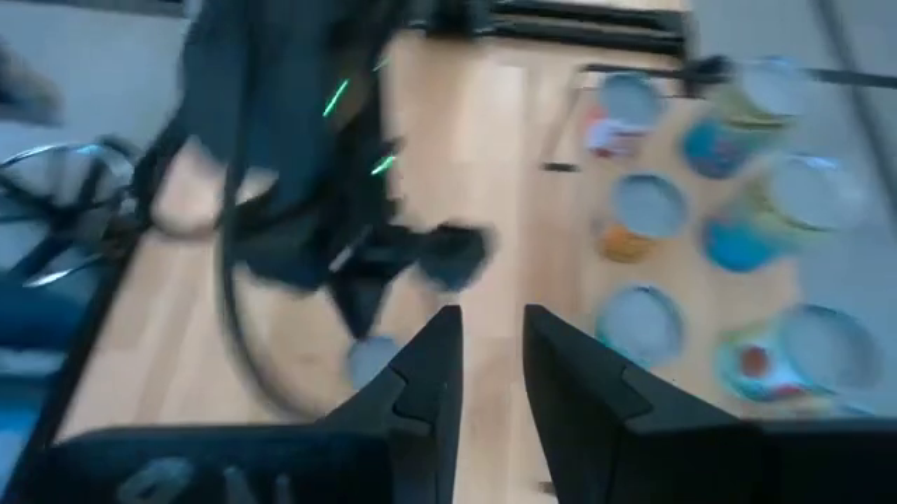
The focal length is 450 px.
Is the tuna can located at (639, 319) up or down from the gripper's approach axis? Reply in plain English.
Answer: In the gripper's own frame, the vertical direction toward the tuna can located at (639, 319) is down.
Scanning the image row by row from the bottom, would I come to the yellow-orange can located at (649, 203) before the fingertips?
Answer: No.
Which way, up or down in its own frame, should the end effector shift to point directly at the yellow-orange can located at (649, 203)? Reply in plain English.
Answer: In the tool frame, pointing straight at the yellow-orange can located at (649, 203) requires the gripper to move down.
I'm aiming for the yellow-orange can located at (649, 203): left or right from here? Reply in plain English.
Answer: To center on the yellow-orange can located at (649, 203), the arm must translate right.
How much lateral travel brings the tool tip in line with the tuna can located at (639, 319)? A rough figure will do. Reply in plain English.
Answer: The TCP must translate sideways to align with the tuna can located at (639, 319), by 15 centimetres to the right.
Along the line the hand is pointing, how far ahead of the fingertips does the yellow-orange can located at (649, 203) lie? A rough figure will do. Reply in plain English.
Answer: The approach depth from the fingertips to the yellow-orange can located at (649, 203) is about 28 centimetres.
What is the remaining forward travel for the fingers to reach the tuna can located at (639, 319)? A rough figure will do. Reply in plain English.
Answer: Ignoring sideways offset, the tuna can located at (639, 319) is ahead of the fingertips along the tool axis by 23 centimetres.
